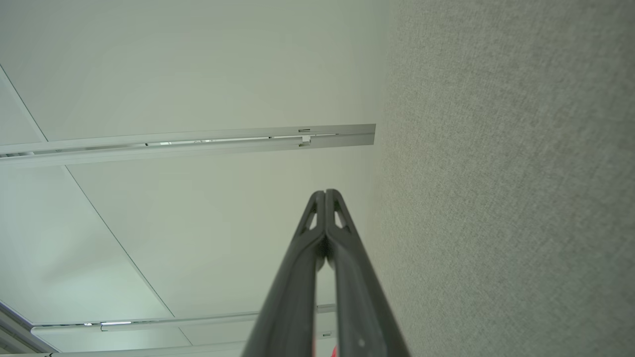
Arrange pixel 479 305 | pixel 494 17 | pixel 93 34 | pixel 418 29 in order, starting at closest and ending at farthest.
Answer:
pixel 494 17, pixel 479 305, pixel 418 29, pixel 93 34

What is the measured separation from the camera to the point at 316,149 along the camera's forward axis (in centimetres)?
78.1

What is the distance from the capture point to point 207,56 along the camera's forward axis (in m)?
0.608

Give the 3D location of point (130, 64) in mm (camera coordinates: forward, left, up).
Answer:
(601, 474, 288)

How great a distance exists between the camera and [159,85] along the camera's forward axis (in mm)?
636

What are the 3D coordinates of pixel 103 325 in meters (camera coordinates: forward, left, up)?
(1.171, 1.073, -0.741)

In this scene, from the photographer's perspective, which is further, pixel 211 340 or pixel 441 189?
pixel 211 340

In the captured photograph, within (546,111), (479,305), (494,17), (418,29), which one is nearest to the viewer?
(546,111)

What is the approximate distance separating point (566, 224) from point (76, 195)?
1127 mm

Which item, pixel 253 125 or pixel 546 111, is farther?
pixel 253 125

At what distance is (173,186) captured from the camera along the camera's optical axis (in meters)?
0.814

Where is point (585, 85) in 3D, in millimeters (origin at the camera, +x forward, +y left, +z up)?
(105, -121, 42)

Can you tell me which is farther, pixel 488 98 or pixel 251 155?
pixel 251 155

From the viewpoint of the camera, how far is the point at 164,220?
887 mm

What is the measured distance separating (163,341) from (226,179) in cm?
112.6

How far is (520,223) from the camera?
14.1 centimetres

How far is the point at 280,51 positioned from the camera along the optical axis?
0.614 meters

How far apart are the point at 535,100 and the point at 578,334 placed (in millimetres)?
121

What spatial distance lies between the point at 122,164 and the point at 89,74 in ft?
0.894

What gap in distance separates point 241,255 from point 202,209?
280 mm

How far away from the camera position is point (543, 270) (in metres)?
0.129

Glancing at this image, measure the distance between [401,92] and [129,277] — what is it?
1.261 metres

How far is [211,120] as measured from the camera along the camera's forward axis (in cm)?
70.1
